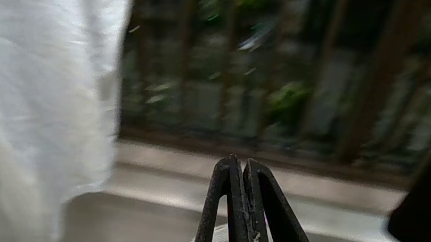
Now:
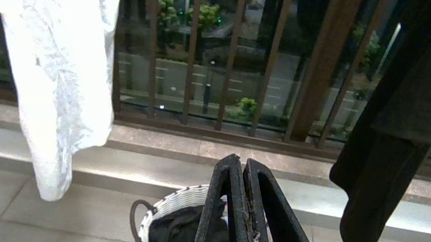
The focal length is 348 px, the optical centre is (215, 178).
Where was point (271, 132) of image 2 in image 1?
[317, 153]
